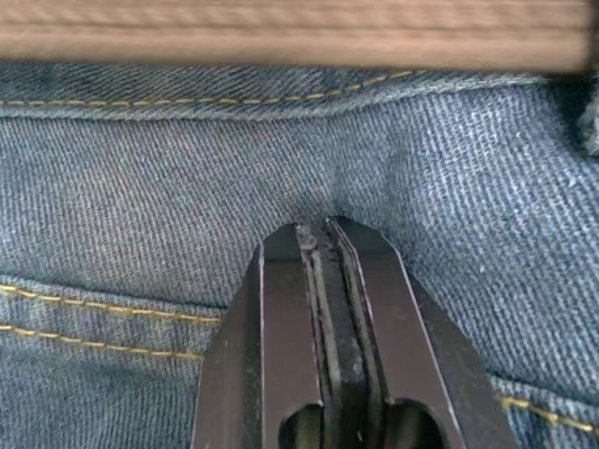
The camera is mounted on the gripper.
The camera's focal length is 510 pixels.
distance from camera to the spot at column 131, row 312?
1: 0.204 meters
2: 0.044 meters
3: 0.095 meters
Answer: 3
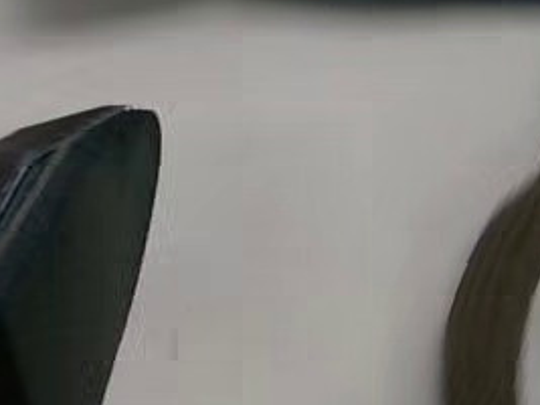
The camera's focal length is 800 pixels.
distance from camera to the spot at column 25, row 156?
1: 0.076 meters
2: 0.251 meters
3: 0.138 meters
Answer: 1
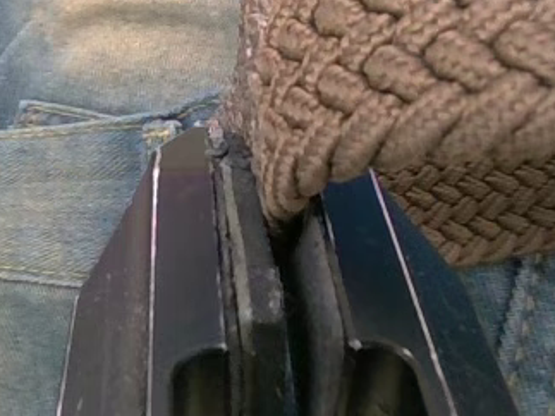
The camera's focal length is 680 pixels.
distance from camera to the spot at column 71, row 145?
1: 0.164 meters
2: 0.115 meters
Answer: 1
